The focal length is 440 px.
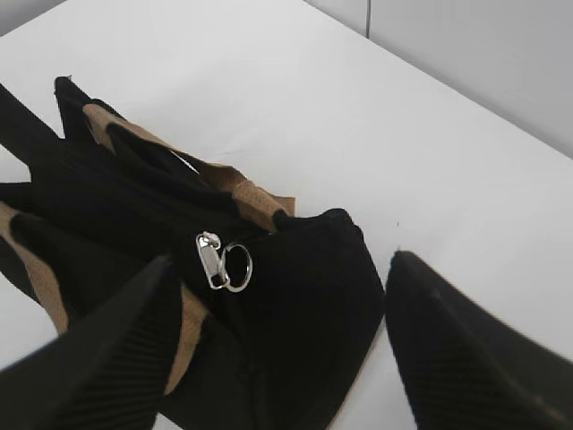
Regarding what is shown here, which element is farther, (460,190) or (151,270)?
(460,190)

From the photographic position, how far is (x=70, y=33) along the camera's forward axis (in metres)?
0.581

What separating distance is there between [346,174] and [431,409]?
1.116ft

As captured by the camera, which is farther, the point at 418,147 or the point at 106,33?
the point at 106,33

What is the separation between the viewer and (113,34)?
56.9 cm

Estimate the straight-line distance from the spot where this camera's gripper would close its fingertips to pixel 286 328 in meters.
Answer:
0.226

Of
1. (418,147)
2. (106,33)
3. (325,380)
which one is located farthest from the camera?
(106,33)

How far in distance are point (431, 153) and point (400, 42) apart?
0.145 meters

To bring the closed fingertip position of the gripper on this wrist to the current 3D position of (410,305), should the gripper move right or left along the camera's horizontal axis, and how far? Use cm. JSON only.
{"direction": "right", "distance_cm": 2.9}

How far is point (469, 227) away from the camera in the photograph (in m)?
0.383

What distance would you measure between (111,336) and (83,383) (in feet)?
0.048

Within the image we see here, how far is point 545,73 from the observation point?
37.6 cm

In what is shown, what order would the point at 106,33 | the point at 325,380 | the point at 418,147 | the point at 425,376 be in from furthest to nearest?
the point at 106,33, the point at 418,147, the point at 325,380, the point at 425,376

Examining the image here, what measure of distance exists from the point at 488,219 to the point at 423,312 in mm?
324

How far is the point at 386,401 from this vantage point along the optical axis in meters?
0.318

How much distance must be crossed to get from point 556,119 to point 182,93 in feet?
1.246

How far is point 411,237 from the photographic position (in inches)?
15.09

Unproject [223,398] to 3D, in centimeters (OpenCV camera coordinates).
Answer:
(-4.6, 14.0, 31.2)

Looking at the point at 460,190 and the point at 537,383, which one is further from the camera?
the point at 460,190

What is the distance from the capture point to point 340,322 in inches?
13.11

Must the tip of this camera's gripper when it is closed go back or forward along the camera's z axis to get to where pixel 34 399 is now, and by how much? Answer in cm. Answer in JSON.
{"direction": "back", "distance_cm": 6.1}

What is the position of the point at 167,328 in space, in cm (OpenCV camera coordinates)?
(-3.0, 3.2, 10.8)

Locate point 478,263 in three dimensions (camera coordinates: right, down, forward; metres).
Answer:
(0.157, 0.054, 0.365)

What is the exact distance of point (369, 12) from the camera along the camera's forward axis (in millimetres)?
500

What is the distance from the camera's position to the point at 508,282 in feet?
1.164

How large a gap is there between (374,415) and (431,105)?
29.8cm

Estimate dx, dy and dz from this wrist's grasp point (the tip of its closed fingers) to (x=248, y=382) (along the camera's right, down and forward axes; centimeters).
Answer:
(-2.7, 10.5, 19.4)
